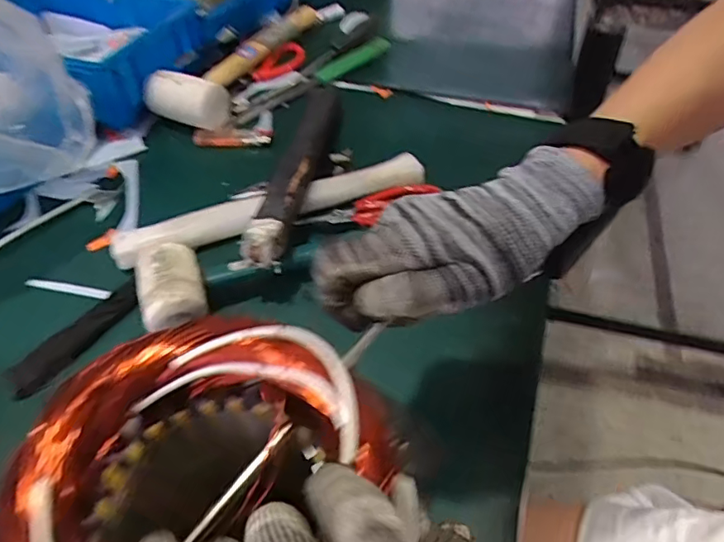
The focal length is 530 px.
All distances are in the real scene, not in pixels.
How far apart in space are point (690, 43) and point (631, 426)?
1026 millimetres

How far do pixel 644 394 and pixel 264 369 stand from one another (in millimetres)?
1202

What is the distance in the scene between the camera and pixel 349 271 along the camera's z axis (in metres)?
0.26

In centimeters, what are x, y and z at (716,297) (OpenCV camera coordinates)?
(90.2, 6.8, 133.9)

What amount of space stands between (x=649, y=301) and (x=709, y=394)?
0.28 m

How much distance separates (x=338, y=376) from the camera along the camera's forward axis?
7.60 inches

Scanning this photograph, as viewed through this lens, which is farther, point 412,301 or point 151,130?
point 151,130

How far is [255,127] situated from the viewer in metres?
0.60

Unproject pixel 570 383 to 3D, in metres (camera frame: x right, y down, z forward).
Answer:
(0.459, 0.248, 1.158)

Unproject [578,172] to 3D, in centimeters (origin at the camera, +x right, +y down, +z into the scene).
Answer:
(10.9, -4.9, 26.4)

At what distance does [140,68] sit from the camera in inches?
23.00

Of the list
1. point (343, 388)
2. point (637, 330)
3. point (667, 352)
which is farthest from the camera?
point (667, 352)

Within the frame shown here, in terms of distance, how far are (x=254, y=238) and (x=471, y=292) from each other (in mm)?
213

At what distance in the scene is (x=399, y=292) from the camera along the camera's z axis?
9.78 inches

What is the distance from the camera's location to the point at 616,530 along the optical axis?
1.555 feet

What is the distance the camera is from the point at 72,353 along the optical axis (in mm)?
410

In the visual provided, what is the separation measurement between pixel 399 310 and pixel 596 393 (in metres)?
1.06

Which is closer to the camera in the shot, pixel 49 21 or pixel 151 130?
pixel 151 130

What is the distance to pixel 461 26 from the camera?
2.700ft

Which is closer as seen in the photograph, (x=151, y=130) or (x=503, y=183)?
(x=503, y=183)

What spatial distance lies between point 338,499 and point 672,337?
1.11 meters

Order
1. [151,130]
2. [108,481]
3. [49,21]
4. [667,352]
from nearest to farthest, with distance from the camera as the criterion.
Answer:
[108,481] → [151,130] → [49,21] → [667,352]

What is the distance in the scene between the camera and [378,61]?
72.0 centimetres
